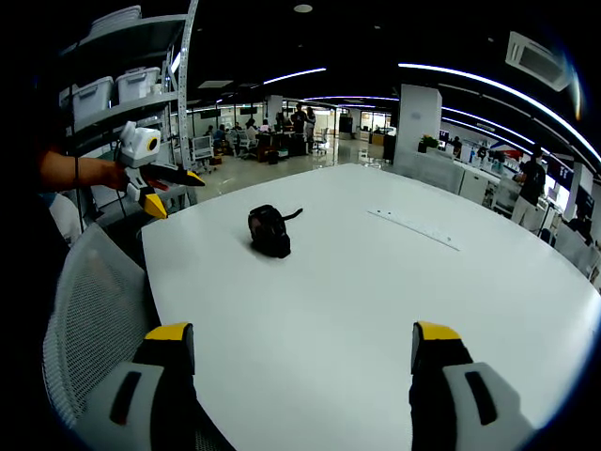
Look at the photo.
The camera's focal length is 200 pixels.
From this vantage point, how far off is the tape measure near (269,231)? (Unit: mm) 361 mm
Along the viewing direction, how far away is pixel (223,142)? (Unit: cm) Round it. 517 cm
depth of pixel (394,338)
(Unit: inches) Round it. 9 in
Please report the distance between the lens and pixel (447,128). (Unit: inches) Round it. 173 in
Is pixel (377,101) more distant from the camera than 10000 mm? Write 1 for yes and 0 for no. 0
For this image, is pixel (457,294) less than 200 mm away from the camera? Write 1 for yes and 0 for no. 0
